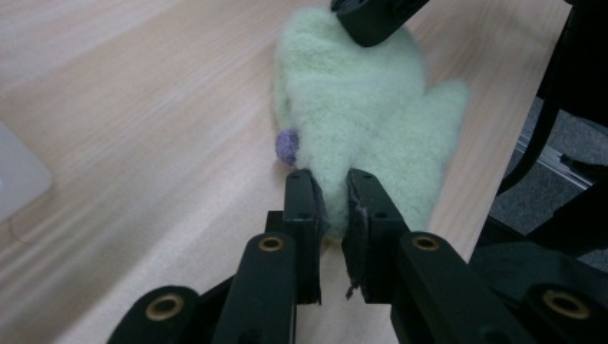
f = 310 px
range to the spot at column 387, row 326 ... 10.8 cm
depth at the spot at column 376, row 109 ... 10.9 cm
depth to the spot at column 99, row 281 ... 10.0 cm
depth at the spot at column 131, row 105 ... 13.4 cm
